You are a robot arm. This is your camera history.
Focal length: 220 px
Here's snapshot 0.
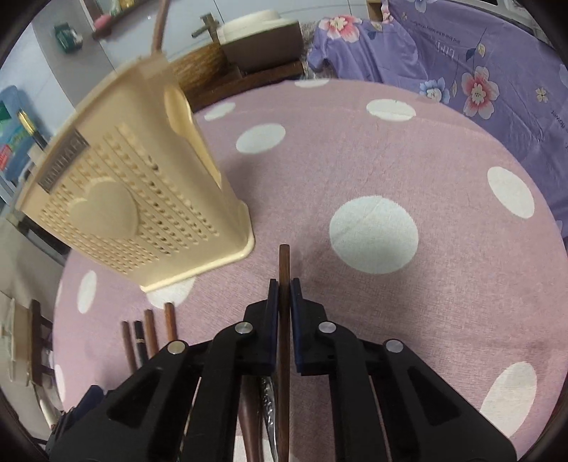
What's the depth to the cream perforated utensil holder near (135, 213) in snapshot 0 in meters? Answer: 0.112 metres
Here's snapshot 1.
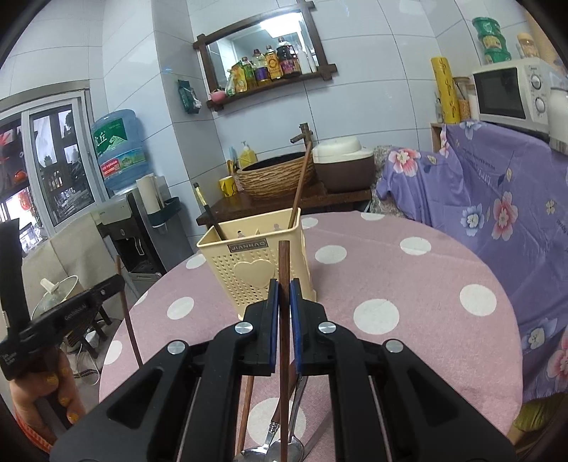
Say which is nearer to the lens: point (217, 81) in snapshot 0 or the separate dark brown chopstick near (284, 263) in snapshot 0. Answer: the separate dark brown chopstick near (284, 263) in snapshot 0
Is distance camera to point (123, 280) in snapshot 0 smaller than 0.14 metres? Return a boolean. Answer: false
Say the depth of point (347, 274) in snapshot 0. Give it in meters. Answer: 0.144 metres
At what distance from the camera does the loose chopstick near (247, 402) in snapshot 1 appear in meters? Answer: 0.203 metres
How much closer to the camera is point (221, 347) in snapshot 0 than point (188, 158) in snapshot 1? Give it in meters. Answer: 0.903 metres
